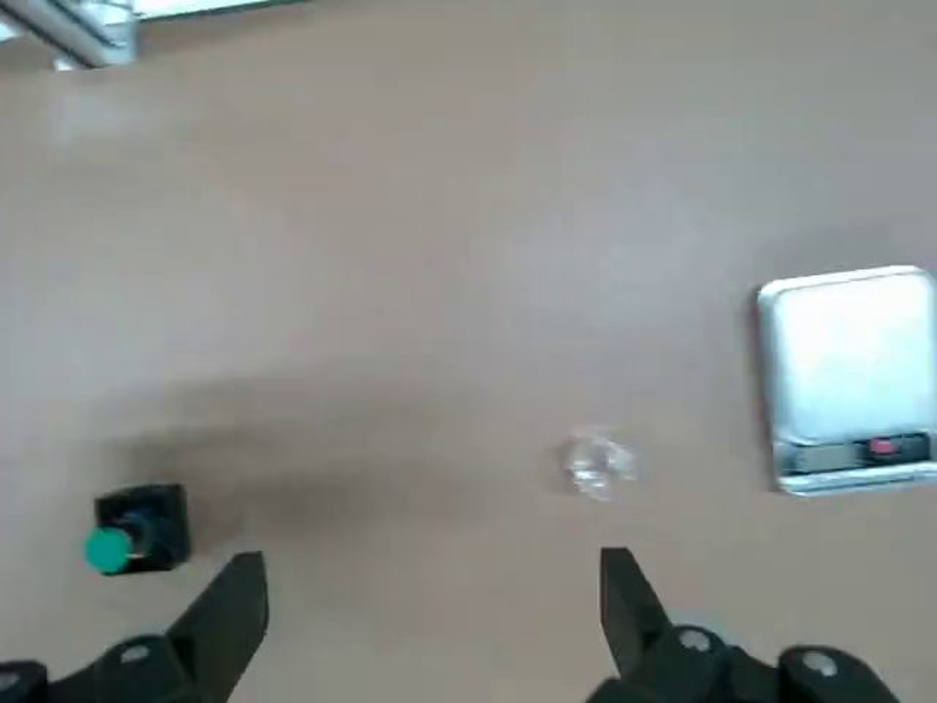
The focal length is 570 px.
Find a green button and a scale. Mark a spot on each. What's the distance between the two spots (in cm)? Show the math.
Green button: pixel (109, 548), depth ~ 50.4 cm
Scale: pixel (846, 337), depth ~ 50.4 cm
Offset in the image plane ~ 68.9 cm
Depth offset = 50.4 - 50.4 = 0.0 cm
Distance = sqrt(offset in the image plane**2 + depth offset**2) = sqrt(68.9**2 + 0.0**2) = 68.9 cm
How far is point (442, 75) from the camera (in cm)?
54.0
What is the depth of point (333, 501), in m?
0.562
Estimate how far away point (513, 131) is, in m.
0.540
